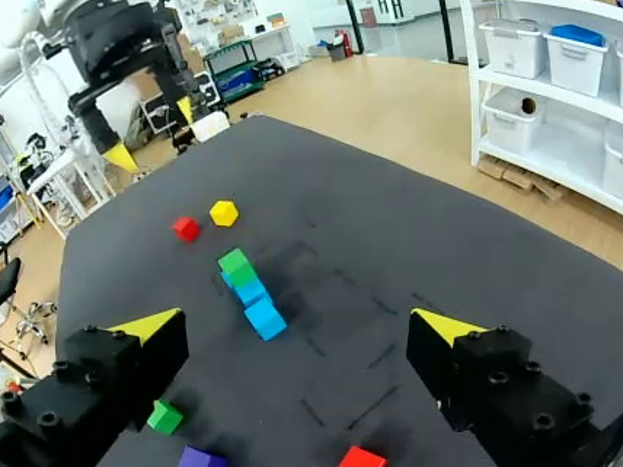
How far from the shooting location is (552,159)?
1.151 m

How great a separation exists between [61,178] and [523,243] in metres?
2.994

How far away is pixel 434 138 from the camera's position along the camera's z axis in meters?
1.881

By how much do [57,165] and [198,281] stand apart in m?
2.291

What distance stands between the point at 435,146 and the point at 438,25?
2.206 metres

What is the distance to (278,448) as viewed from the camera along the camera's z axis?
235mm

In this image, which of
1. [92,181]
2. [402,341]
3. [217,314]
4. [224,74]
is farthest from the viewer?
[224,74]

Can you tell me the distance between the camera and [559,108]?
124.8 centimetres

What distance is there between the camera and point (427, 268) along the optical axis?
0.340 m

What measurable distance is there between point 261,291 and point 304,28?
4.890m

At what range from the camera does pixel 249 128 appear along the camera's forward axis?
797mm

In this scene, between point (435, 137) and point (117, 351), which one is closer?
point (117, 351)

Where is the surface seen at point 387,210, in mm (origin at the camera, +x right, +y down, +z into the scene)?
(108, -32, 426)

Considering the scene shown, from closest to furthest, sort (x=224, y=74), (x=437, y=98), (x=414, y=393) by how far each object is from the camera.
(x=414, y=393) < (x=437, y=98) < (x=224, y=74)

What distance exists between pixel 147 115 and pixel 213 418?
4097mm

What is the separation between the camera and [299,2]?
3715 mm

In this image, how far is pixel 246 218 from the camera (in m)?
0.502

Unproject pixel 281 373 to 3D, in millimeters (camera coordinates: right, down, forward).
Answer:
(-30, 145, 295)

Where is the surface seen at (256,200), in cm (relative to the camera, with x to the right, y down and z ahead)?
(-9.6, -5.8, 53.2)

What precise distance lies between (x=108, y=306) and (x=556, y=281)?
25.29 inches

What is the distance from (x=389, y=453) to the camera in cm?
21.0

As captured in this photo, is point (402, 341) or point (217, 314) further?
point (217, 314)

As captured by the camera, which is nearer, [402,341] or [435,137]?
[402,341]
